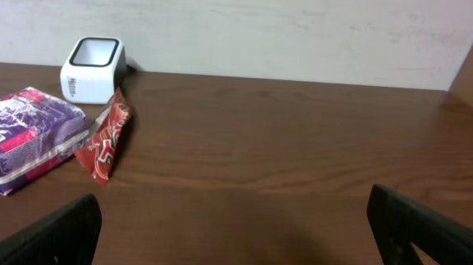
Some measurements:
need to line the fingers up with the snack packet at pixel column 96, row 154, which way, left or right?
left

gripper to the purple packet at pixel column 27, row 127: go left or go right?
left

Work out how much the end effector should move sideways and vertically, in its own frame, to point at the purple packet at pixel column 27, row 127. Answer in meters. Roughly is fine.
left: 0.23 m, down: 0.07 m

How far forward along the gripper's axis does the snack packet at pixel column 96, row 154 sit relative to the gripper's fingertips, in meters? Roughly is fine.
0.20 m

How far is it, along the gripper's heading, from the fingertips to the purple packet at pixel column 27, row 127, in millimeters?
197 mm

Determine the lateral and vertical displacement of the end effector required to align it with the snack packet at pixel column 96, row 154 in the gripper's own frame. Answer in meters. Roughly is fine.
left: 0.16 m, down: 0.10 m

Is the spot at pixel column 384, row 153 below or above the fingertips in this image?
above

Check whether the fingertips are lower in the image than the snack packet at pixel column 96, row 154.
yes

